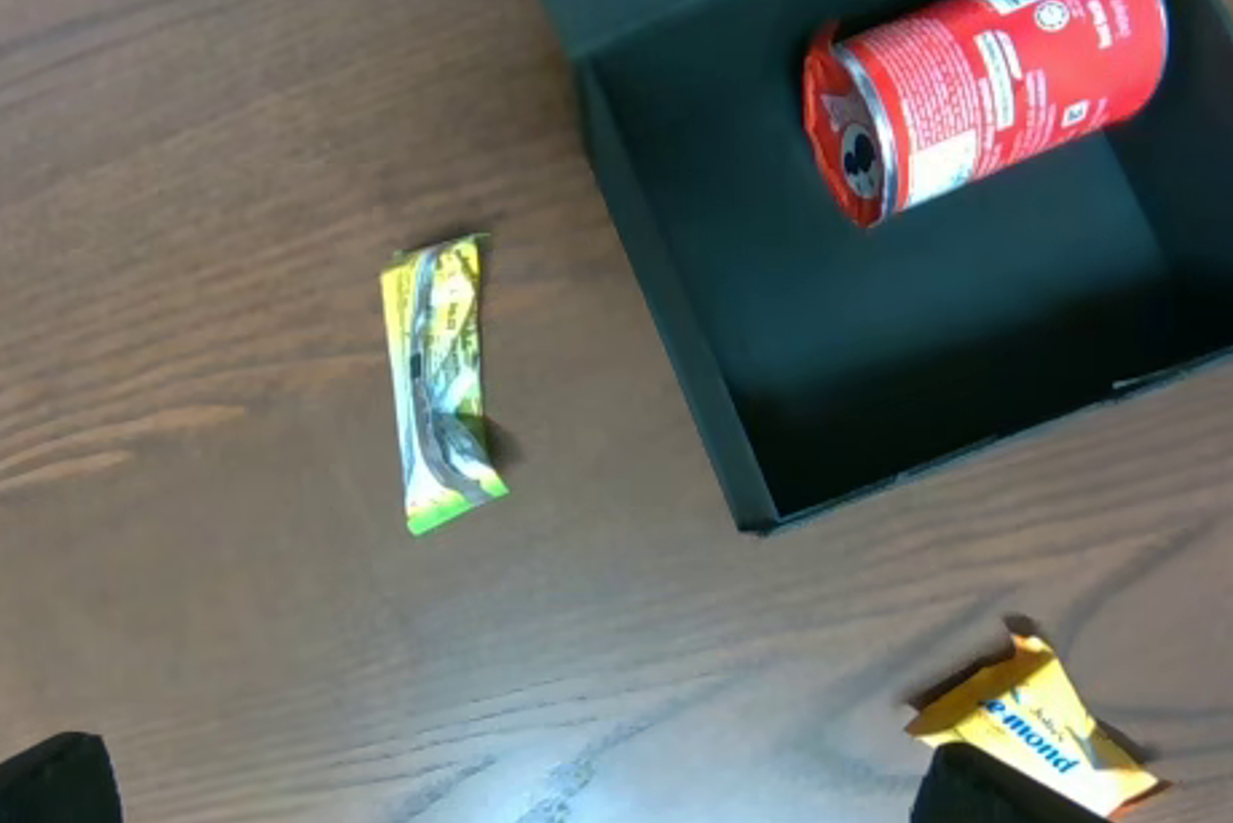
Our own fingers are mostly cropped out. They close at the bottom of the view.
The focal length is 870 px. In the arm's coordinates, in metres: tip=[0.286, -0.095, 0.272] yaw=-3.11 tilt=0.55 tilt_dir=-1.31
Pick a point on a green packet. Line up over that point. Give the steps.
Green packet: at (432, 274)
Going straight down, the gripper lands at: (597, 608)
Error right in the picture ≈ -0.066 m
Error up in the picture ≈ 0.138 m
Picture right, in the arm's axes = (cos(yaw), sin(yaw)) = (cos(-3.11), sin(-3.11)) = (-1.000, -0.032)
Picture up, in the arm's axes = (-sin(yaw), cos(yaw)) = (0.032, -1.000)
Move = error right · picture right + error up · picture up = -0.066 · (-1.000, -0.032) + 0.138 · (0.032, -1.000) = (0.070, -0.136) m
Goal = tip + move = (0.286, -0.095) + (0.070, -0.136) = (0.356, -0.231) m
Distance to move = √(0.070² + (-0.136)²) = 0.153 m
Lined up before moving (within 0.02 m)? 0.153 ≥ 0.02, so no
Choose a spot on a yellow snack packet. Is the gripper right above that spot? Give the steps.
Yellow snack packet: at (1011, 711)
Going straight down, the gripper lands at: (597, 608)
Error right in the picture ≈ 0.155 m
Error up in the picture ≈ -0.034 m
Picture right, in the arm's axes = (cos(yaw), sin(yaw)) = (cos(-3.11), sin(-3.11)) = (-1.000, -0.032)
Picture up, in the arm's axes = (-sin(yaw), cos(yaw)) = (0.032, -1.000)
Move = error right · picture right + error up · picture up = 0.155 · (-1.000, -0.032) + (-0.034) · (0.032, -1.000) = (-0.156, 0.029) m
Goal = tip + move = (0.286, -0.095) + (-0.156, 0.029) = (0.130, -0.066) m
Distance to move = √((-0.156)² + 0.029²) = 0.159 m
Lined up (within 0.02 m)? 0.159 ≥ 0.02, so no
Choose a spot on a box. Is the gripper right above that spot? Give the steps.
Box: at (885, 344)
Going straight down, the gripper lands at: (597, 608)
Error right in the picture ≈ 0.119 m
Error up in the picture ≈ 0.110 m
Picture right, in the arm's axes = (cos(yaw), sin(yaw)) = (cos(-3.11), sin(-3.11)) = (-1.000, -0.032)
Picture up, in the arm's axes = (-sin(yaw), cos(yaw)) = (0.032, -1.000)
Move = error right · picture right + error up · picture up = 0.119 · (-1.000, -0.032) + 0.110 · (0.032, -1.000) = (-0.115, -0.114) m
Goal = tip + move = (0.286, -0.095) + (-0.115, -0.114) = (0.171, -0.209) m
Distance to move = √((-0.115)² + (-0.114)²) = 0.162 m
Lined up (within 0.02 m)? 0.162 ≥ 0.02, so no
